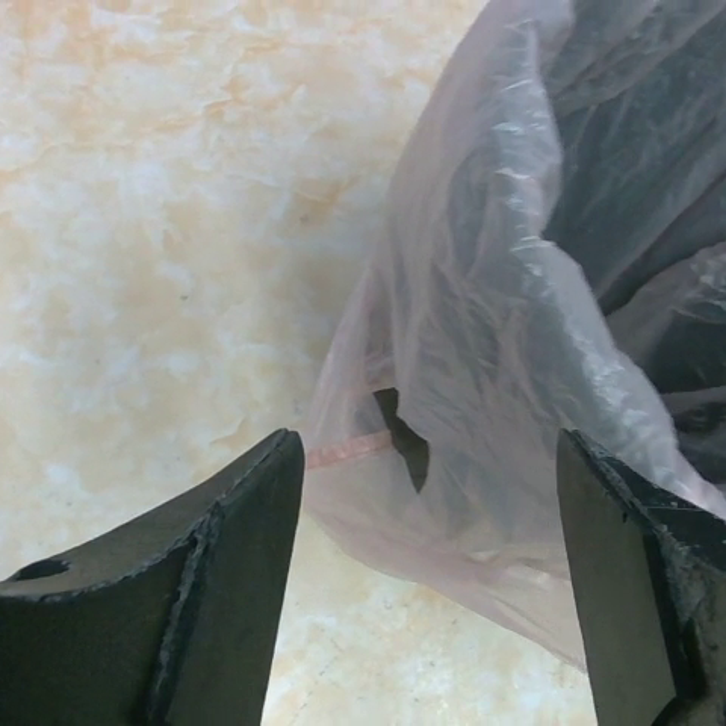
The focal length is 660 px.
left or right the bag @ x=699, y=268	Right
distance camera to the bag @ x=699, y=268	13.1 inches
